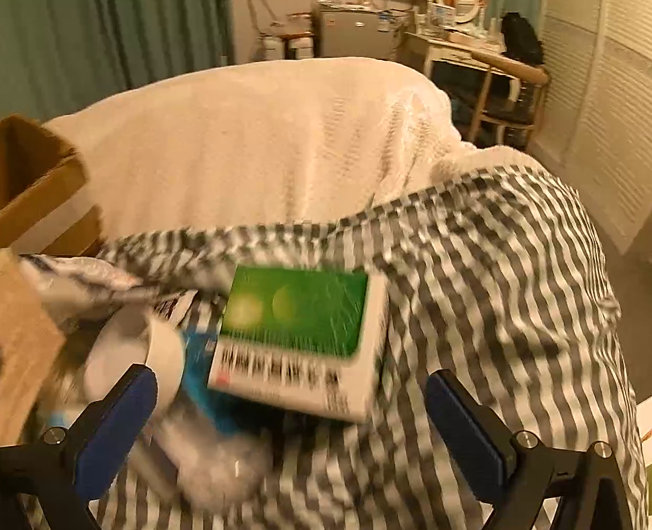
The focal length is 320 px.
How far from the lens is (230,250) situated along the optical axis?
0.881 ft

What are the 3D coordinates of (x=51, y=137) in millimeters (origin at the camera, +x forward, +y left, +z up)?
(214, 270, 133)

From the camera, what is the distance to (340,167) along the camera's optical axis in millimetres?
394

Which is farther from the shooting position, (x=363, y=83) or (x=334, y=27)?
(x=334, y=27)

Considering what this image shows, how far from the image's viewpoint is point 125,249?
11.65 inches

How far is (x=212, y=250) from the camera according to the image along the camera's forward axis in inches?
10.45

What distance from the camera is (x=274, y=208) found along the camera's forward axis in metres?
0.350

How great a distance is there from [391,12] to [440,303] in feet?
7.208

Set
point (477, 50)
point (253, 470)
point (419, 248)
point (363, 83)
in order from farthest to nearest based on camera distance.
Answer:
point (477, 50), point (363, 83), point (419, 248), point (253, 470)

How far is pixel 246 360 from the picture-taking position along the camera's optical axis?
165 mm

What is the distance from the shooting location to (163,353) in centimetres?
16.7

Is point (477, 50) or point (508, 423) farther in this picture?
point (477, 50)

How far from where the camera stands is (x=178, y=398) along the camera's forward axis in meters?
0.181

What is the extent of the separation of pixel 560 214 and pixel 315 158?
291 millimetres

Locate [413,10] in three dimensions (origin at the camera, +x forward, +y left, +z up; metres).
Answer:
(1.542, -0.623, 1.655)

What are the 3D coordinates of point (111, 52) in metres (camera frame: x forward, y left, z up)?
(1.480, 1.432, 1.514)

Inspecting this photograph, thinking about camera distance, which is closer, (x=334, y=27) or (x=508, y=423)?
(x=508, y=423)

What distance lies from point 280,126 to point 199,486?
1.365 feet

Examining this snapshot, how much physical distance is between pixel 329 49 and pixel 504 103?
1.092 m

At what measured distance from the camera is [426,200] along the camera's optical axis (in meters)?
0.290

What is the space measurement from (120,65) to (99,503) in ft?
8.227

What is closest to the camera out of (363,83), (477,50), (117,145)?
(117,145)

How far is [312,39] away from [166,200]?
163.0 cm
